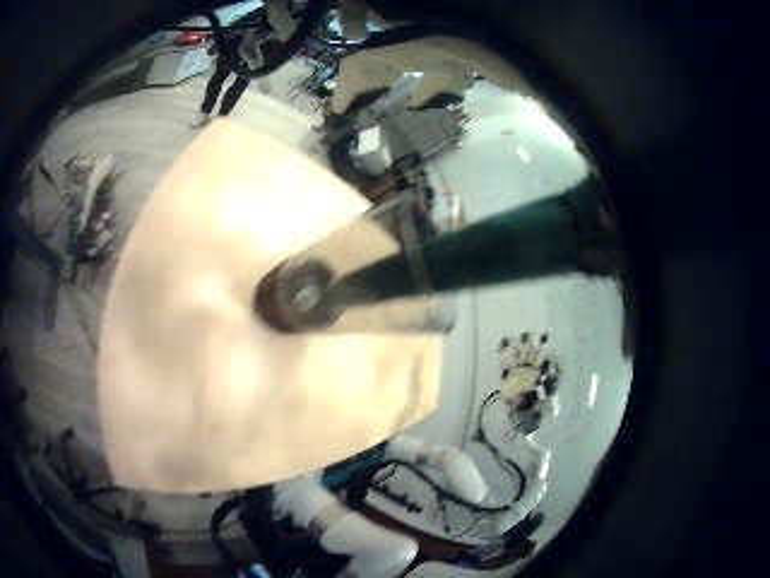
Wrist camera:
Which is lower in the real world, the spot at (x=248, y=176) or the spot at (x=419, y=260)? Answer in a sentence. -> It's the spot at (x=248, y=176).
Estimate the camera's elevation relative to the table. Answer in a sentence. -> The camera is at 283 mm.
